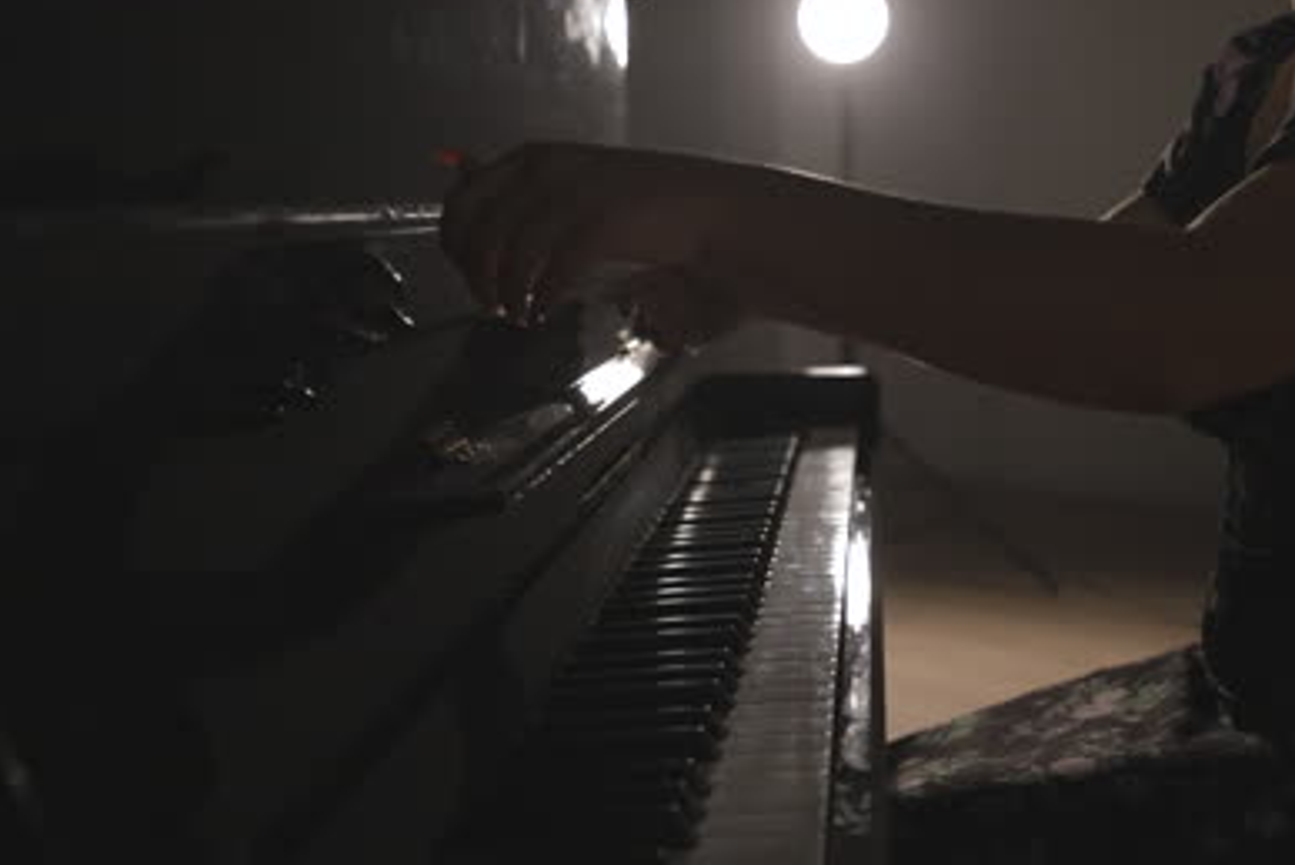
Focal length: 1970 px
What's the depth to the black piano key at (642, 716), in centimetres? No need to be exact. The camera sees the black piano key at (642, 716) at a depth of 92 centimetres.
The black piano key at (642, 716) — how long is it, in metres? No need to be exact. At full length, the black piano key at (642, 716) measures close to 0.09 metres.
